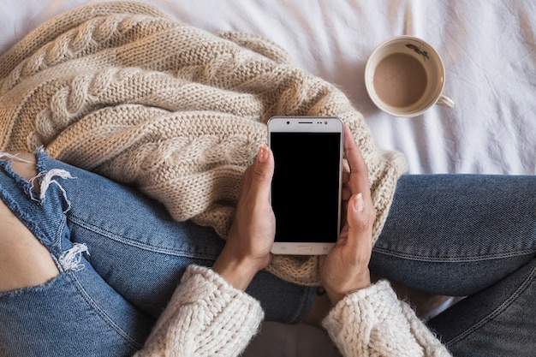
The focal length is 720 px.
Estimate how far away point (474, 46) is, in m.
0.854
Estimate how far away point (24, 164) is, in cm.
71.1
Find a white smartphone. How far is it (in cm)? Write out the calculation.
Position in the image: (306, 183)
Opposite edges: (306, 253), (307, 116)
Size in the image = sqrt((307 - 306)^2 + (253 - 116)^2) = 137 px
Physical size ≈ 13.9 cm
Distance = focal length * physical size / size in the image = 720 * 13.9 / 137 = 73.1 cm
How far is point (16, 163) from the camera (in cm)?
71.1
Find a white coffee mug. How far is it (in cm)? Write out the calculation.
Position in the image: (405, 77)
Opposite edges: (372, 52), (452, 106)
Size in the image = sqrt((452 - 372)^2 + (106 - 52)^2) = 97 px
Physical size ≈ 11.2 cm
Distance = focal length * physical size / size in the image = 720 * 11.2 / 97 = 83.1 cm
